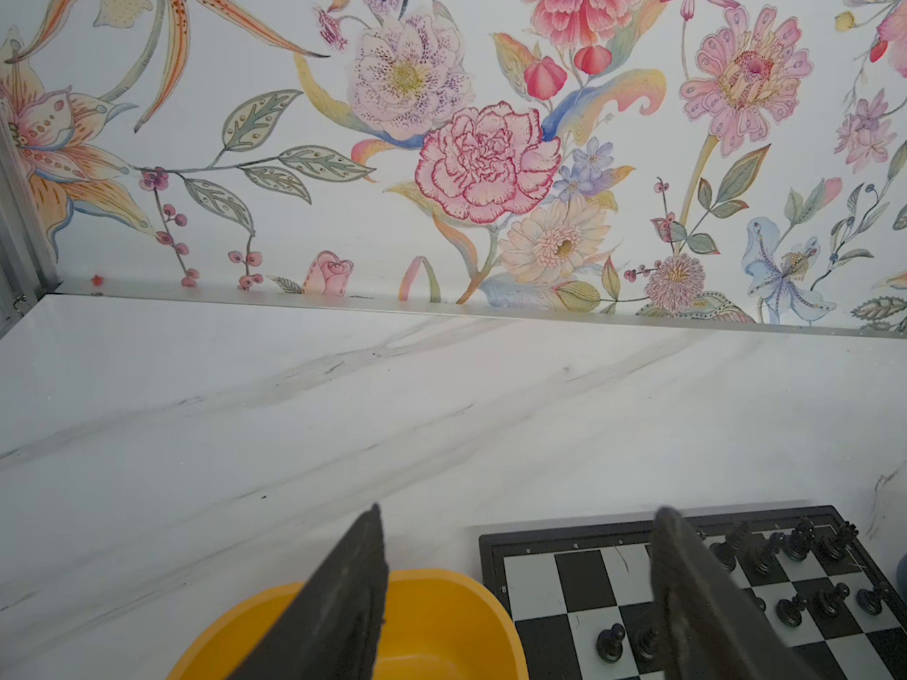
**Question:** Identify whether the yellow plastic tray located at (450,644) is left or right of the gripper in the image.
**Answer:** Left.

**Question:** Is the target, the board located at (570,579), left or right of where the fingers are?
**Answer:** Right.

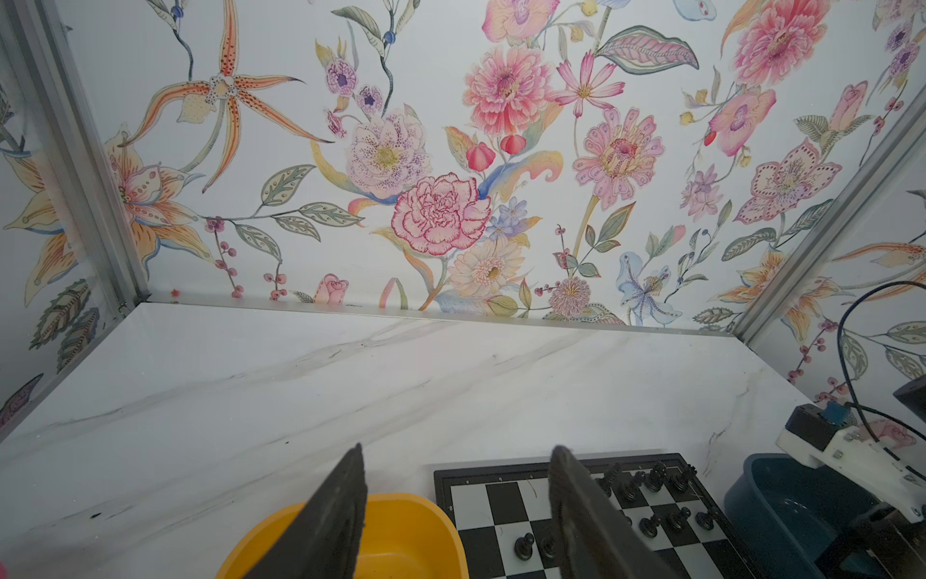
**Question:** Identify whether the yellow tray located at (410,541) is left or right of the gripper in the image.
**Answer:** Left.

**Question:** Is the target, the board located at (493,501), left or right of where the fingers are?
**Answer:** Right.

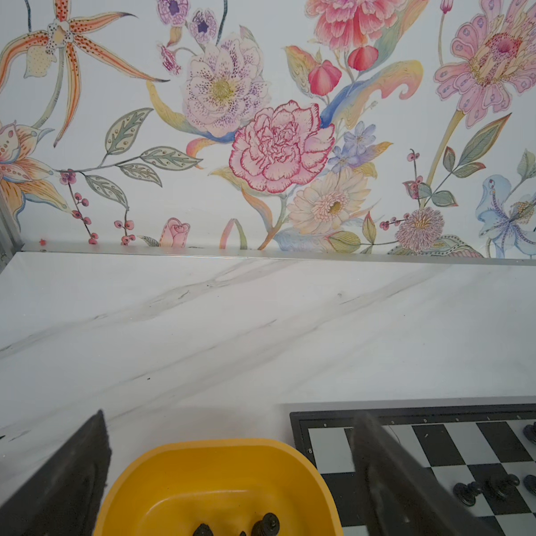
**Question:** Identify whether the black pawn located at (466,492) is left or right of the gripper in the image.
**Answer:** Right.

